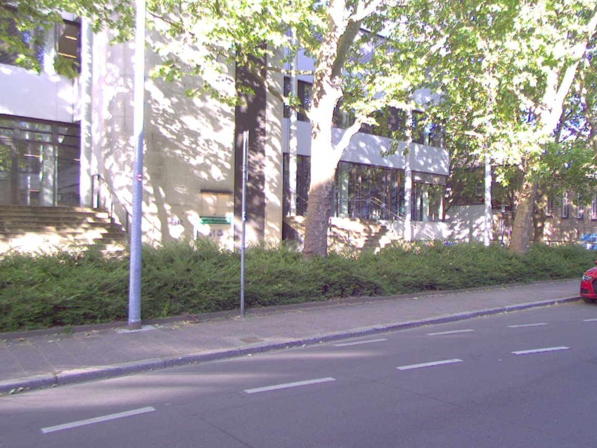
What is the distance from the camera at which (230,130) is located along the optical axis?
18563 mm

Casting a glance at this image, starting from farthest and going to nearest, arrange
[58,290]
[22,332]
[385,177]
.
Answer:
[385,177], [58,290], [22,332]

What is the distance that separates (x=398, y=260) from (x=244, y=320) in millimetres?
5857

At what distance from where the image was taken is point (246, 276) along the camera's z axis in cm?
978

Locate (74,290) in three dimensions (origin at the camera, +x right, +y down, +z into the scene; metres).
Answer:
(-3.42, 0.98, 7.96)

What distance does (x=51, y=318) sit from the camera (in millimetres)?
7768

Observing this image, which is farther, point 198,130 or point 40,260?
point 198,130

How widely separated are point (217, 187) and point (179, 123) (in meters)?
2.43

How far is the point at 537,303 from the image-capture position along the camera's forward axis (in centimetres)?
1218

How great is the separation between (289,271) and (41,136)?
47.0 ft

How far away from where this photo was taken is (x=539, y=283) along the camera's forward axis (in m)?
15.6

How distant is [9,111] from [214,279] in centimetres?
1343

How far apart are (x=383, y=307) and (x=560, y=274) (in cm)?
981

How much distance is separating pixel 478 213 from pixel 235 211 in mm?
29679

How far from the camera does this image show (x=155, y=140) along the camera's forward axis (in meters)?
16.9

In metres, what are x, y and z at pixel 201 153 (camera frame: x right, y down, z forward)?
(-3.32, -2.31, 17.87)

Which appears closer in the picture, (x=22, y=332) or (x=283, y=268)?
(x=22, y=332)

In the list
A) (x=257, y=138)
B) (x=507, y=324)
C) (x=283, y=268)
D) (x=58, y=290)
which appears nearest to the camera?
(x=58, y=290)

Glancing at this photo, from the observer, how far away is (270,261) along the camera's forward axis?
35.4 ft

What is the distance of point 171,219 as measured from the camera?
17.2 metres

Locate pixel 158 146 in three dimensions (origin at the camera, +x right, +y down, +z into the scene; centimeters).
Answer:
(-455, -244, 1697)

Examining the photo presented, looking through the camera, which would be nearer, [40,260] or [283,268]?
[40,260]

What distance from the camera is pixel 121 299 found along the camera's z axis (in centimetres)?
838
